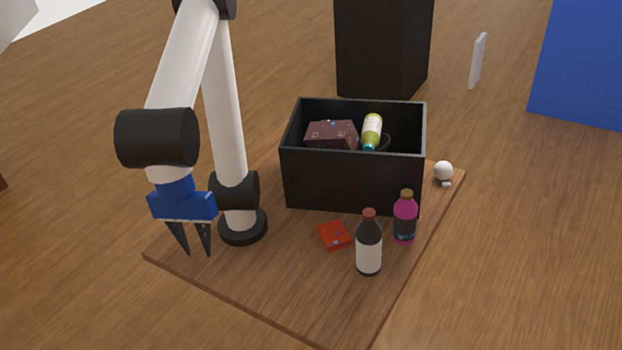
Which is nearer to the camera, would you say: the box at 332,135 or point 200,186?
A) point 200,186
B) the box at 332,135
B
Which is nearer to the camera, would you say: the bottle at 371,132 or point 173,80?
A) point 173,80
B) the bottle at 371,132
A
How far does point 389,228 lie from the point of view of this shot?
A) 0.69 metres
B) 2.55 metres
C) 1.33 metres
C
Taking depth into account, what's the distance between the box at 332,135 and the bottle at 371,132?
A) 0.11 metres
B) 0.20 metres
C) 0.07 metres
A
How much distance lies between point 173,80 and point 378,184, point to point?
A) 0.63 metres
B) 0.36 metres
A
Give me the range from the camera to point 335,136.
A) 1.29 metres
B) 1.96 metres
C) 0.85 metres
A
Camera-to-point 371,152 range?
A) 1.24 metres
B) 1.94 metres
A
